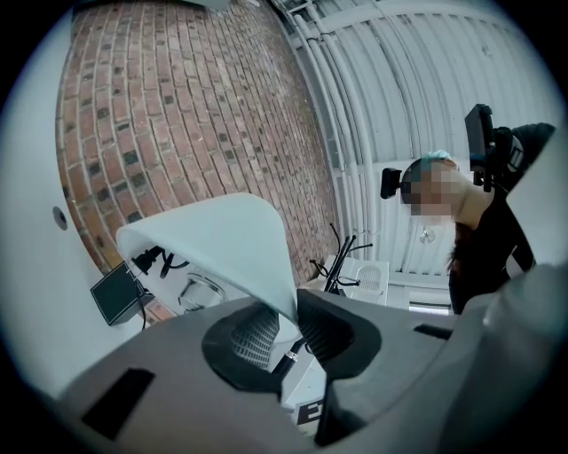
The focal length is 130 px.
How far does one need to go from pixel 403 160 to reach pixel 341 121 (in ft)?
2.613

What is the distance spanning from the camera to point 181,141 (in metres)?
0.347

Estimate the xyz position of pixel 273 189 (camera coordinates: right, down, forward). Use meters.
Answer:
(-0.063, -0.195, 0.721)

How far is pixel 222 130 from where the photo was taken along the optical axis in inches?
18.14

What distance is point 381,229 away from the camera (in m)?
1.771

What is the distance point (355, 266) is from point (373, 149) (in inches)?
54.80

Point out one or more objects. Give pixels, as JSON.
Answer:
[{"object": "shade", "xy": [223, 238]}]

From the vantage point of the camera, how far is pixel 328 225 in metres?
1.402

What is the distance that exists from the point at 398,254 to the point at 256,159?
2430 mm

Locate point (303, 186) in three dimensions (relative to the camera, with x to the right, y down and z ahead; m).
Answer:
(0.131, -0.280, 0.961)

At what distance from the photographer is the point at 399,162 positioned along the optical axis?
1.112m

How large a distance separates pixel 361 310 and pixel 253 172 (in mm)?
651

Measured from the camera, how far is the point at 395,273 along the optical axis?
190.5cm

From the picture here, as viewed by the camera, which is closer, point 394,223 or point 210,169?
point 210,169

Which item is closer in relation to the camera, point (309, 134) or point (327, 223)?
point (309, 134)

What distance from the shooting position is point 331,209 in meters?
1.460

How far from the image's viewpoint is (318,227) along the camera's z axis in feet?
3.878

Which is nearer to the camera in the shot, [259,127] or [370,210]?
[259,127]
